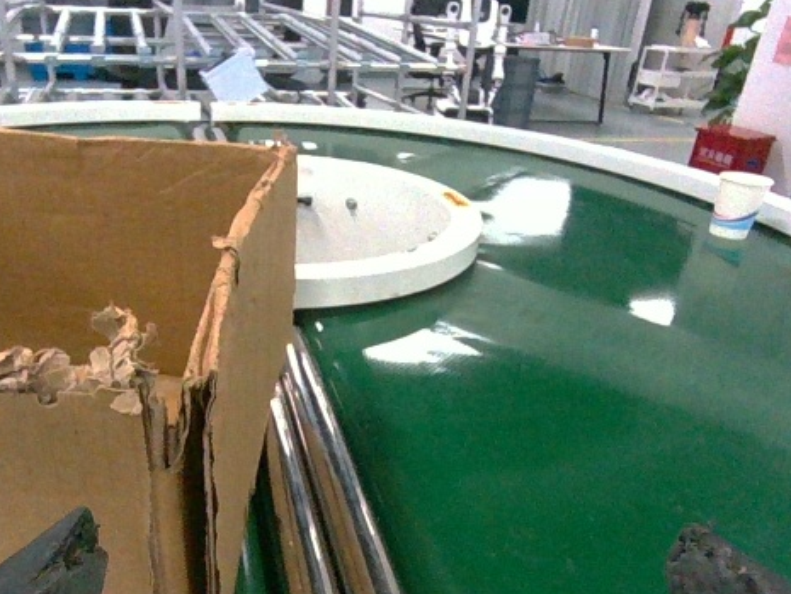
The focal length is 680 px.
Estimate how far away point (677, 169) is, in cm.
124.5
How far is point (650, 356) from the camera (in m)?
0.672
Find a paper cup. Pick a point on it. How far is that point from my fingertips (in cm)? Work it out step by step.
Where the fingertips would meet: pixel (384, 533), depth ≈ 10.1 cm
Paper cup: pixel (740, 201), depth ≈ 98.2 cm
Forward = object depth − fingertip depth = 98.2 − 10.1 = 88.1 cm
Right of the fingertips ≈ 59.9 cm
Down from the fingertips ≈ -28.3 cm
Total distance = √(forward² + right² + down²) = √(88.1² + 59.9² + (-28.3)²) = 110.2 cm
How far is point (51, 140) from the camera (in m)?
0.467
